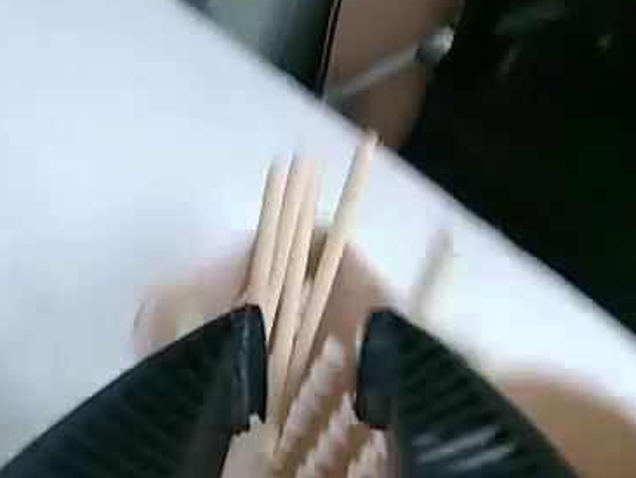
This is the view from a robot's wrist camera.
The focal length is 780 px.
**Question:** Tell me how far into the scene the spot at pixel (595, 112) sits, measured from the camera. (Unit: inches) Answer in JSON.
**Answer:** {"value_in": 26.9}

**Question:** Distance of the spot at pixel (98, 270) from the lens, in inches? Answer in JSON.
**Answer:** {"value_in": 15.6}

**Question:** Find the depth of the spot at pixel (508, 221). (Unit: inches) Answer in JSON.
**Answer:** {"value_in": 31.2}

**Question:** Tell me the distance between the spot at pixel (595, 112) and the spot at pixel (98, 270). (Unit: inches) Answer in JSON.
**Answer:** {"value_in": 18.6}

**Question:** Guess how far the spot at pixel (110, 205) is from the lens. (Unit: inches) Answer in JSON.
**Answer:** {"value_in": 16.8}

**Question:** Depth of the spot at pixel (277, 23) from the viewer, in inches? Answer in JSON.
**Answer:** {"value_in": 50.5}

